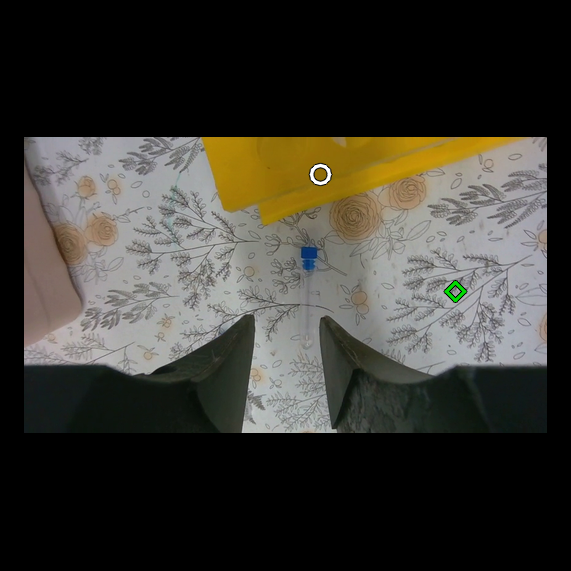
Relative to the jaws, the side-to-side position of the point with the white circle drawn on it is 0.016 metres right.
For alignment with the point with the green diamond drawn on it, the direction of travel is right.
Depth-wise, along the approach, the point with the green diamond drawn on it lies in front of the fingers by 0.049 metres.
